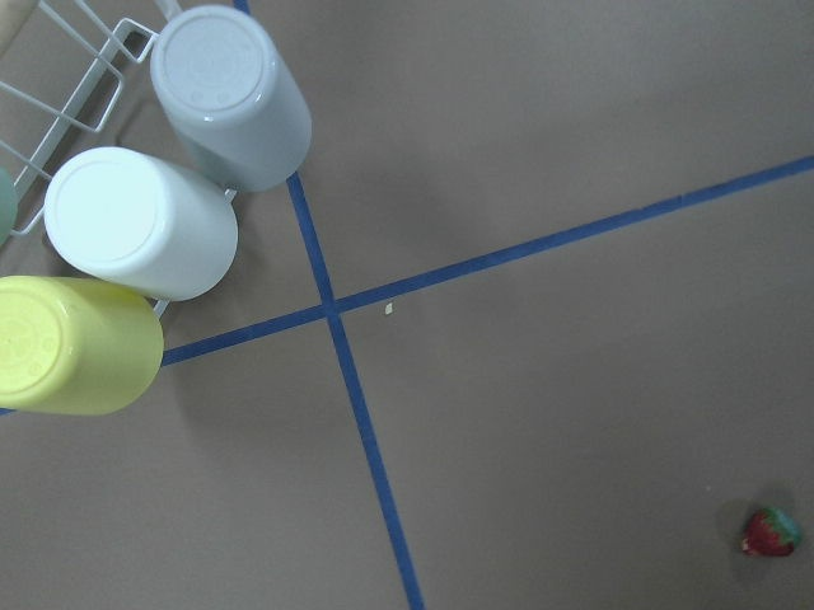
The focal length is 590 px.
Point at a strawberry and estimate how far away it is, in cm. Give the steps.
Position in the image: (772, 534)
Edge pixels: (771, 507), (771, 555)
Apparent size = 555 - 507 = 48 px
Physical size: about 3.1 cm
Depth = focal length * physical size / apparent size = 590 * 3.1 / 48 = 38.1 cm
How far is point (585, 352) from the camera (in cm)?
41.4
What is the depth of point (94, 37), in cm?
41.7
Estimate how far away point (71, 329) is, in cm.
25.1
